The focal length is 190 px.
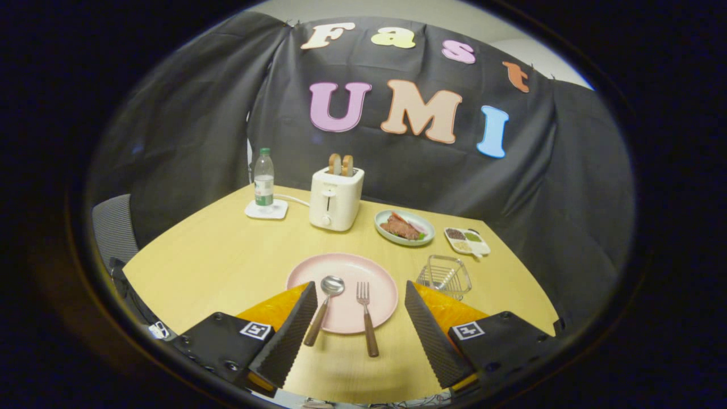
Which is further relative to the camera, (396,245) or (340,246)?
(396,245)

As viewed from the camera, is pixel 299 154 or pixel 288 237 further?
pixel 299 154

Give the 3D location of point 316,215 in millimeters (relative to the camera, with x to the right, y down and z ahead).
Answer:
(-139, 10, 497)

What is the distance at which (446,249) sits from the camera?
0.512 m

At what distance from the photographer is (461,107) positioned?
628 millimetres

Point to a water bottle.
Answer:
(263, 179)

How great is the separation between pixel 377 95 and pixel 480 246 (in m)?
0.793

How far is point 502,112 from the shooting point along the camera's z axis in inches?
23.12

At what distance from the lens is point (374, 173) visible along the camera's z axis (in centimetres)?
81.1

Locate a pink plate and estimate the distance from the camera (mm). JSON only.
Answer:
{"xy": [341, 270], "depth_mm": 363}

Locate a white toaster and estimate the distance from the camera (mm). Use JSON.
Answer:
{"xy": [335, 199], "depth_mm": 466}

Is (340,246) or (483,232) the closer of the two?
(340,246)

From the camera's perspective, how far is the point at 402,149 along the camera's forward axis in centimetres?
75.1

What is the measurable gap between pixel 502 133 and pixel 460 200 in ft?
1.493

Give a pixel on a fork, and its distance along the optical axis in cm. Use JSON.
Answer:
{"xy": [366, 318], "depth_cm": 25.1}

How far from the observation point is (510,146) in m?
0.648

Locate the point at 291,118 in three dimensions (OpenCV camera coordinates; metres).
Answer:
(-0.362, -0.512, 0.725)

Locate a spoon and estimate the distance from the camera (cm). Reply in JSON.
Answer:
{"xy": [322, 309], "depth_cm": 23.9}

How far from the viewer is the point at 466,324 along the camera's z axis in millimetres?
67

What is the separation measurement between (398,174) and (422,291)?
730 mm

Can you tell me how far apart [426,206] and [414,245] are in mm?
404

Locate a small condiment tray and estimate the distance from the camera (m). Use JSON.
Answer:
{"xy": [467, 241], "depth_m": 0.549}

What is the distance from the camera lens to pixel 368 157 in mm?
783
